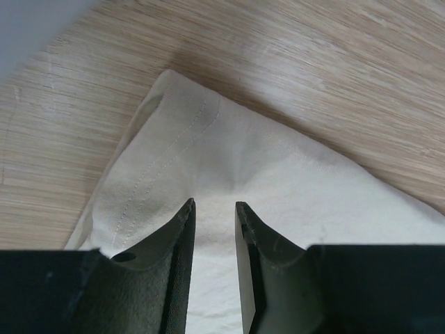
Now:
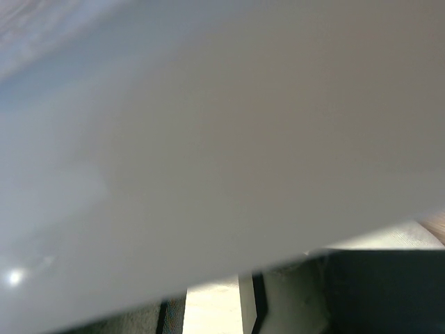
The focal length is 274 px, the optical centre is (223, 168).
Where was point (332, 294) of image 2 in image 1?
on the gripper
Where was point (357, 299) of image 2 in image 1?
on the gripper
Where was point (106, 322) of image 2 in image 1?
on the gripper
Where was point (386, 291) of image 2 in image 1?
on the gripper
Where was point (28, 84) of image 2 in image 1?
out of view
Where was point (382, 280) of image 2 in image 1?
on the gripper
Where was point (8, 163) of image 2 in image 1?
out of view
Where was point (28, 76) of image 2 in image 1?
out of view
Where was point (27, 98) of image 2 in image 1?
out of view
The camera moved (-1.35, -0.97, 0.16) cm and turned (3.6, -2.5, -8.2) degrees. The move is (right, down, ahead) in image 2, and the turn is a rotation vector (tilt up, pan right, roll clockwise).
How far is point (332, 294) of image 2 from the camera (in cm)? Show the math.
Match in image 1: it moves with the camera, so can't triangulate
Estimated depth ≈ 3.4 cm
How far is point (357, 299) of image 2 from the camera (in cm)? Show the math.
Match in image 1: it moves with the camera, so can't triangulate
Estimated depth ≈ 3.0 cm
